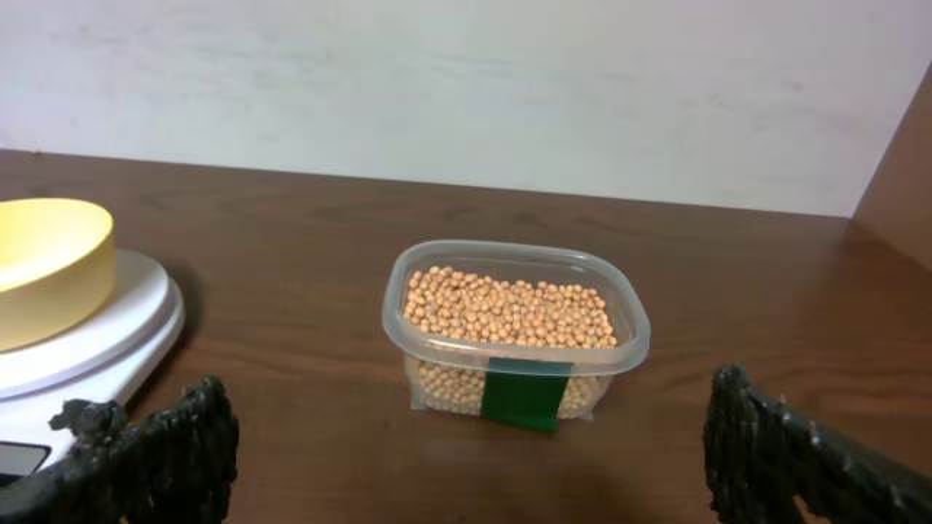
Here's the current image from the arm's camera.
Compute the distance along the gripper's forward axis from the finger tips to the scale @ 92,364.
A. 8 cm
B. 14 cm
B. 14 cm
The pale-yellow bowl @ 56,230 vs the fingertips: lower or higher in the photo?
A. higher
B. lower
A. higher
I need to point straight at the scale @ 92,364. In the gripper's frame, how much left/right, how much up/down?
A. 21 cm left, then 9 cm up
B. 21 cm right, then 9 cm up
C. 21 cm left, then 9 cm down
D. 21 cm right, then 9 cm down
C. 21 cm left, then 9 cm down
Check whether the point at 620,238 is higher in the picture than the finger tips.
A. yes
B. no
A. yes
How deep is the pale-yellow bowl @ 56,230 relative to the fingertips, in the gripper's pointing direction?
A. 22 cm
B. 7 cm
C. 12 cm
A. 22 cm
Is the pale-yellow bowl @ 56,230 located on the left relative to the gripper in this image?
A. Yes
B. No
A. Yes
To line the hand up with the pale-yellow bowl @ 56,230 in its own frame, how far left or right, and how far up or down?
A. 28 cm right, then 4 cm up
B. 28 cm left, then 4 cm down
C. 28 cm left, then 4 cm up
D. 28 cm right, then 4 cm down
B. 28 cm left, then 4 cm down
